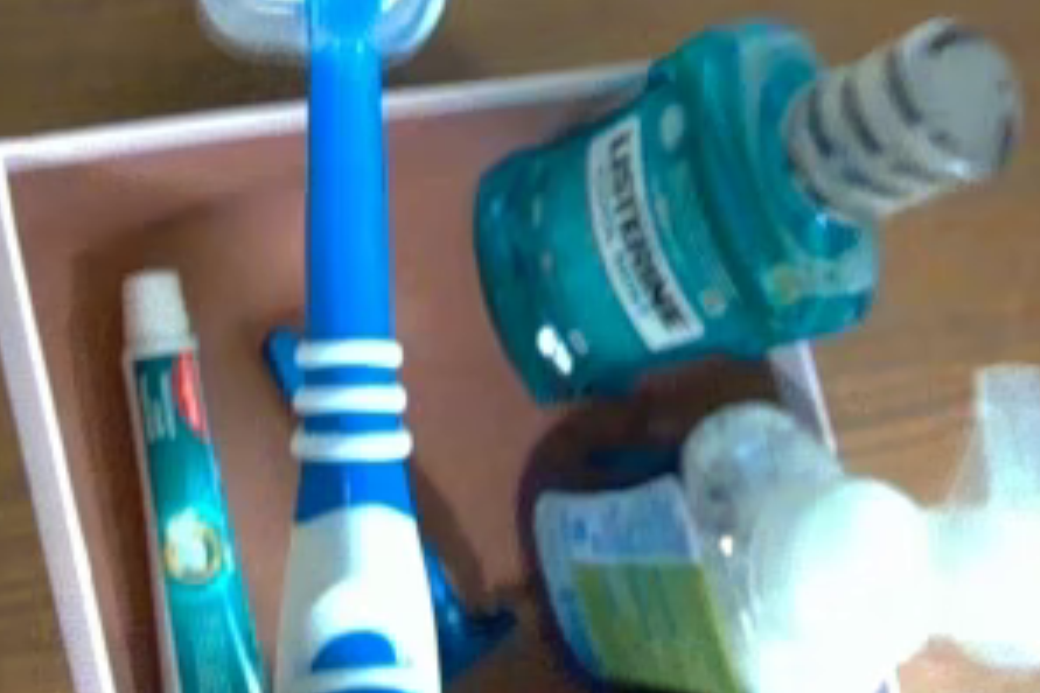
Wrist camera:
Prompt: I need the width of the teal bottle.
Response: About 0.074 metres

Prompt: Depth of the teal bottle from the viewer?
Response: About 0.273 metres

